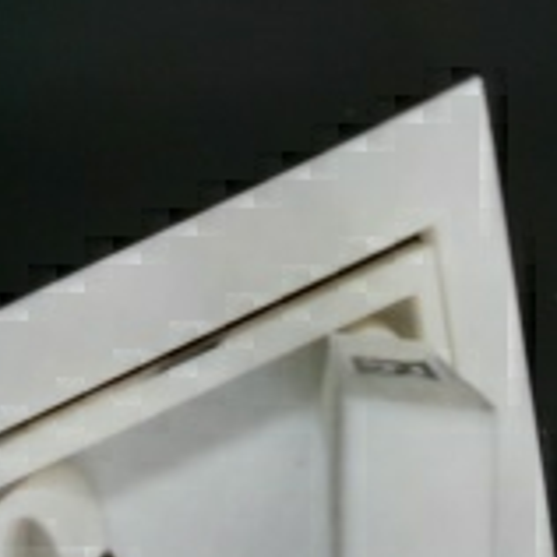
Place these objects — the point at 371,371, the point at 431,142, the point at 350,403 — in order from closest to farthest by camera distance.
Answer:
the point at 350,403 < the point at 371,371 < the point at 431,142

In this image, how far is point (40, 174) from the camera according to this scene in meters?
0.198

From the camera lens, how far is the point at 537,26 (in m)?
0.187

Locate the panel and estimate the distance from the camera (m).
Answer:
(199,386), 0.169 m

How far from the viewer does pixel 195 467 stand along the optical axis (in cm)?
19.7

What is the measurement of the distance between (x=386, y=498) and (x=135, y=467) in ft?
0.388

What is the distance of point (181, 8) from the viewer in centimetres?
19.4

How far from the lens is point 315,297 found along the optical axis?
16.6 centimetres

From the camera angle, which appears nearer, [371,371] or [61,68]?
[371,371]

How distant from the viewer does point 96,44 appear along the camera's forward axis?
0.643 ft

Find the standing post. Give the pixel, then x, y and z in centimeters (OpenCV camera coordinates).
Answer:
(410, 509), at (2.5, 2.5, 10.3)

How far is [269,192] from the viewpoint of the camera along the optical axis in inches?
6.49

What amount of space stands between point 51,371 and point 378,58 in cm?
11.9

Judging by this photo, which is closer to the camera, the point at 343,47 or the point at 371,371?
the point at 371,371

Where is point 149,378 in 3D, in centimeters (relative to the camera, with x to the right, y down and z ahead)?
(-3.8, 1.7, 16.9)

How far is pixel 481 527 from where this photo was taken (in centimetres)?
10.2

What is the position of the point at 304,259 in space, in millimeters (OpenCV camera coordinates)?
(8, -3, 165)

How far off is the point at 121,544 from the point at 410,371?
0.388ft

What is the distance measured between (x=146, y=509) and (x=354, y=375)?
0.348ft
